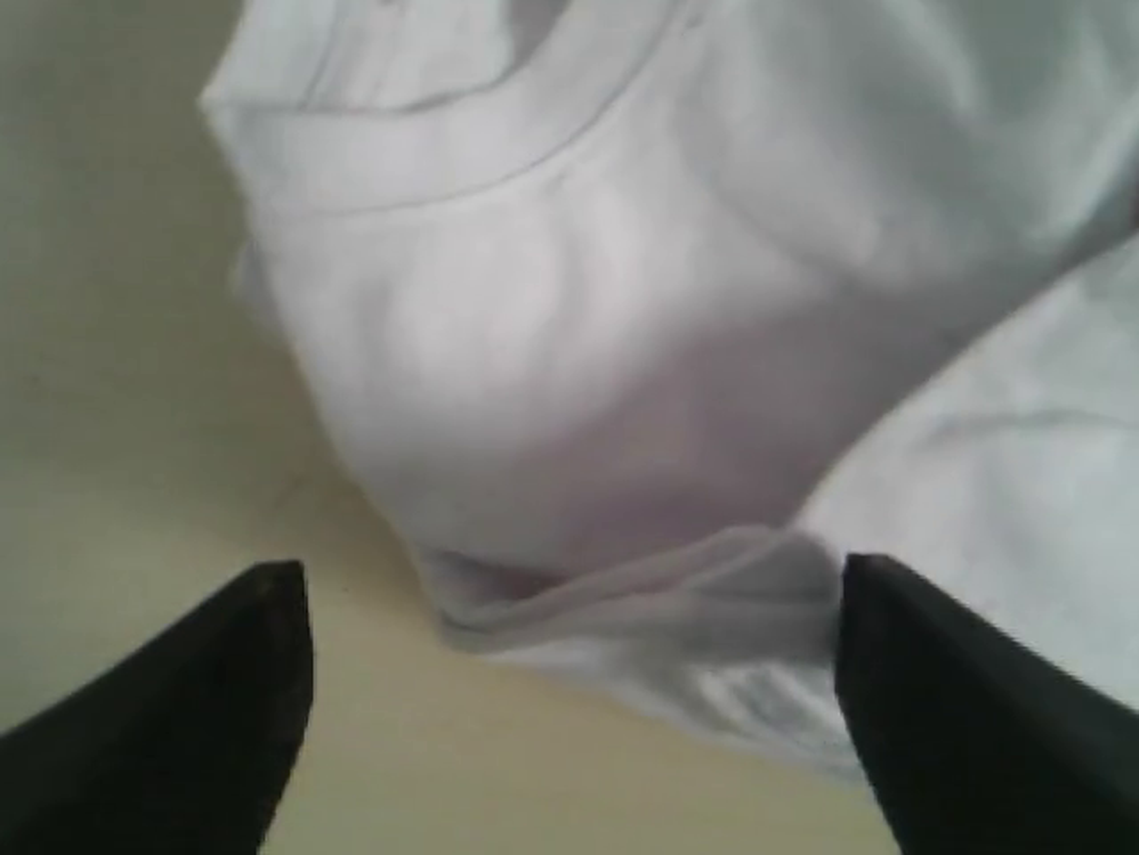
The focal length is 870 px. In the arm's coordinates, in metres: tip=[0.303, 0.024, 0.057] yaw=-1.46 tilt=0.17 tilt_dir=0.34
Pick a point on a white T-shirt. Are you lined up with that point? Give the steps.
White T-shirt: at (598, 266)
Where the gripper would land: (586, 468)
Error right in the image: about 0.003 m
Error up in the image: about 0.043 m
Image right, in the arm's axes = (cos(yaw), sin(yaw)) = (cos(-1.46), sin(-1.46)) = (0.111, -0.994)
Image up, in the arm's axes = (-sin(yaw), cos(yaw)) = (0.994, 0.111)
Move = error right * image right + error up * image up = 0.003 * (0.111, -0.994) + 0.043 * (0.994, 0.111) = (0.043, 0.002) m
Target = tip + move = (0.303, 0.024) + (0.043, 0.002) = (0.346, 0.026) m
Distance to move = sqrt(0.043^2 + 0.002^2) = 0.043 m
Lined up (within 0.02 m)? 0.043 >= 0.02, so no
